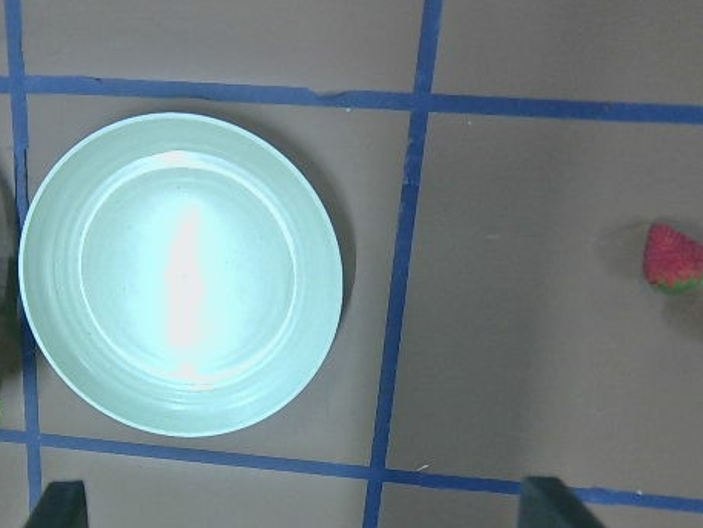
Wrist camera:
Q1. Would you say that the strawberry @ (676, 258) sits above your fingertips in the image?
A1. yes

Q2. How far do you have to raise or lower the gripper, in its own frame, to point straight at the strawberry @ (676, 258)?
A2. up 22 millimetres

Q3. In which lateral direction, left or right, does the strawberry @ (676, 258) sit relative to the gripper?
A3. right

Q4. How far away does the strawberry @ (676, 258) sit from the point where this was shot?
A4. about 391 millimetres

